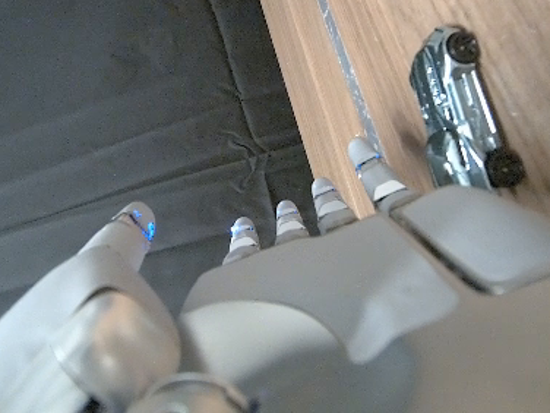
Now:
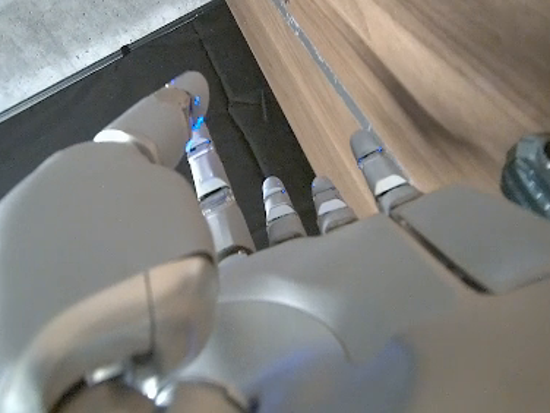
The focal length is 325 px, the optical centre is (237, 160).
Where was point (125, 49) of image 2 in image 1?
out of view
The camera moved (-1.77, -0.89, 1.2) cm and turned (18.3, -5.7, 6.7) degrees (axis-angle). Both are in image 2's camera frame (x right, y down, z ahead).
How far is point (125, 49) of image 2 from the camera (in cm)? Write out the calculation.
In image 1: out of view, so can't triangulate
Depth ≈ 95.9 cm
